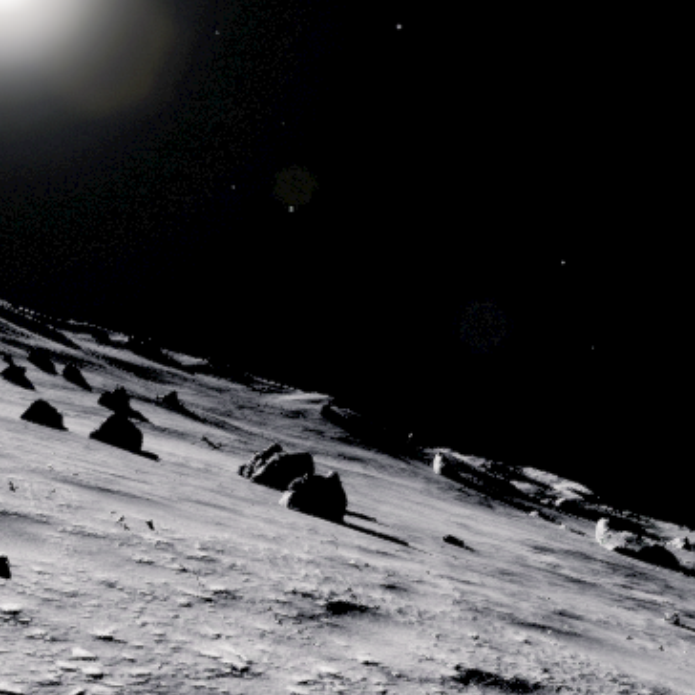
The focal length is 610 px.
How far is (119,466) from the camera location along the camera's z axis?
9.54m

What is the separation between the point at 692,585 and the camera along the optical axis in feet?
123

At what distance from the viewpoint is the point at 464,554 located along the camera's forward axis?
1304 cm

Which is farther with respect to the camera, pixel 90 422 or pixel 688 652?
pixel 90 422

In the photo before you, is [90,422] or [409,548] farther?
[90,422]

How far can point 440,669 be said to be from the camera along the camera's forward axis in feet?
10.7

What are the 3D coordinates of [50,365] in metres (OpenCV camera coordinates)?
(-23.74, 1.01, 51.36)

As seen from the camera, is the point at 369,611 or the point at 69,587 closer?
the point at 69,587

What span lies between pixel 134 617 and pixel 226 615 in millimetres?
525

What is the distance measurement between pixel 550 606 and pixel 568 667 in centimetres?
349

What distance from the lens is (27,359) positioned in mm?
49872

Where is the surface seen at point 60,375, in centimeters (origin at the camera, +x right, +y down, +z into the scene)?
(-2100, 162, 4704)

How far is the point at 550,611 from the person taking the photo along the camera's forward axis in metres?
6.80

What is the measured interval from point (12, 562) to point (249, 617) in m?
1.09

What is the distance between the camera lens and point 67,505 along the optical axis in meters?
4.82

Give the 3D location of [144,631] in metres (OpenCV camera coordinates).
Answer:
(-0.76, 1.05, 2.59)

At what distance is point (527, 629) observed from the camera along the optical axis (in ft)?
17.0

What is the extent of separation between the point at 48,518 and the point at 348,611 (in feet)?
6.41

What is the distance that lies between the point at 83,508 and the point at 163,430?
27559 millimetres

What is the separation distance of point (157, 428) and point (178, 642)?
30.3m

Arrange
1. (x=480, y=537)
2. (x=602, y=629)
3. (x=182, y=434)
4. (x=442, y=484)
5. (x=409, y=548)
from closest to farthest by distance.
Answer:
(x=602, y=629) → (x=409, y=548) → (x=480, y=537) → (x=182, y=434) → (x=442, y=484)

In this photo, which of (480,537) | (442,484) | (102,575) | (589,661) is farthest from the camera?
(442,484)

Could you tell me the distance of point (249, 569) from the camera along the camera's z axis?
4.35 m
